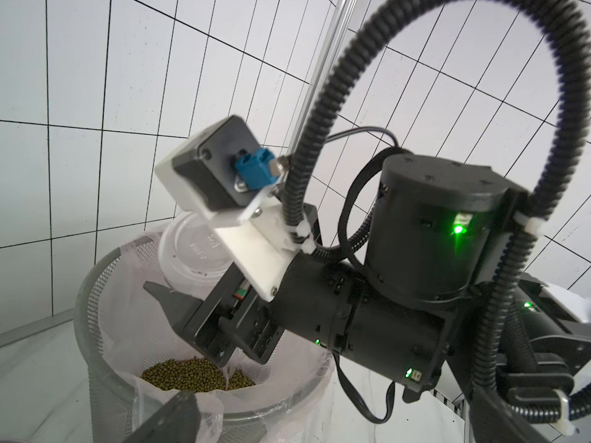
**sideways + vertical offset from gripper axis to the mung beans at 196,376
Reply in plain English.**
The alignment correction needed for the mung beans at 196,376 in the end effector's frame is 19.6 cm left and 26.5 cm down.

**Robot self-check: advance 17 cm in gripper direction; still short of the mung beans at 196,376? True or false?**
True

